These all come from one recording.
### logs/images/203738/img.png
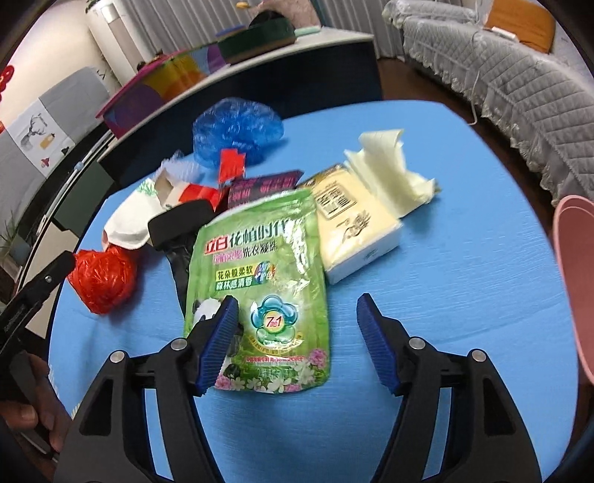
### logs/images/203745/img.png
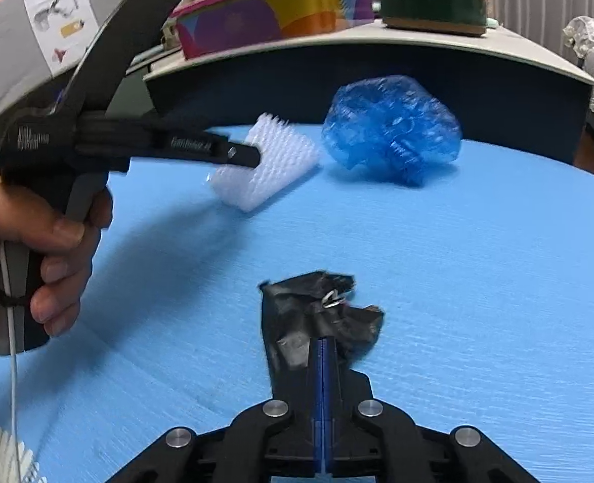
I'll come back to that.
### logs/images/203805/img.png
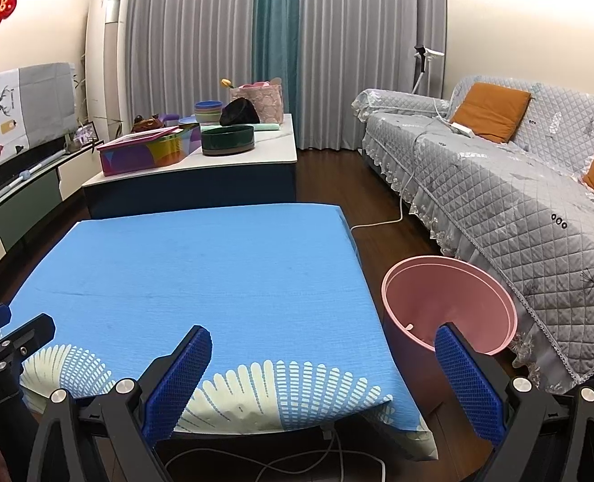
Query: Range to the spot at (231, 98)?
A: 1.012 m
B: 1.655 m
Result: A
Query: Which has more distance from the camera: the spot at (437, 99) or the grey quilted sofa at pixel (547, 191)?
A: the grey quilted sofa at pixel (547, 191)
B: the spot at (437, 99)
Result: B
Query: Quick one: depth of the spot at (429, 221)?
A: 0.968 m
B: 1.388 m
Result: A
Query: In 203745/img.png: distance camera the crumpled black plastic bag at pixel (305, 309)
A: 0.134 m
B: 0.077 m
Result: A
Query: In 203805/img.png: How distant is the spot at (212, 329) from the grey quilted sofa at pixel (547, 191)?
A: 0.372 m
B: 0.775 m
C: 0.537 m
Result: B
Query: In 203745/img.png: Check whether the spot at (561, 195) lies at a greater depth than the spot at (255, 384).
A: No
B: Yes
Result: B
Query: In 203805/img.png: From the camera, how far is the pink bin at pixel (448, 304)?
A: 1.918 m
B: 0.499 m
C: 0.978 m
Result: B
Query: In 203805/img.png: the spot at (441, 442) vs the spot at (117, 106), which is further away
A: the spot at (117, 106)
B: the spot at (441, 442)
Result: A
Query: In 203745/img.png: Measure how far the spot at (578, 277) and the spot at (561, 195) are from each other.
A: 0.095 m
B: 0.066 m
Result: A
